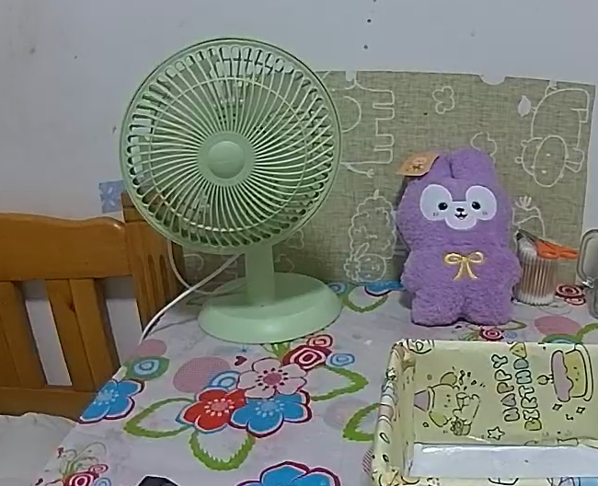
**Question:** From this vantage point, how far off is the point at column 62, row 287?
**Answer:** It's roughly 83.5 cm from the lens.

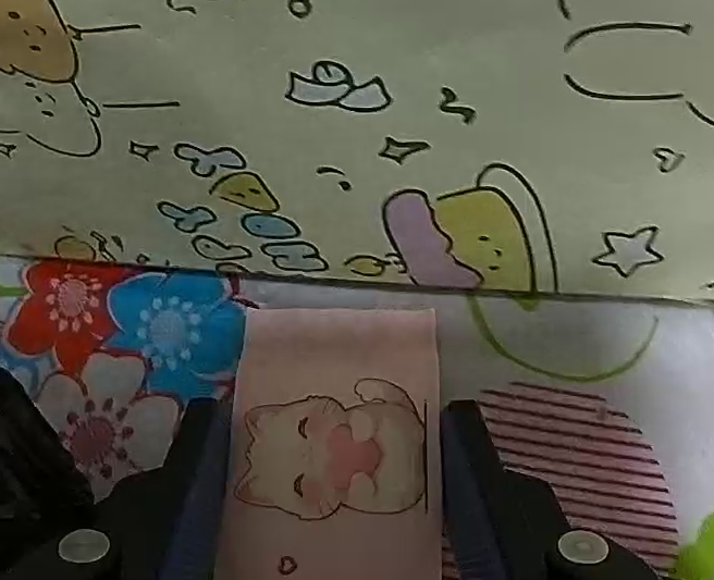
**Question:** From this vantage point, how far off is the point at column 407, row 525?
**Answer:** It's roughly 11.3 cm from the lens.

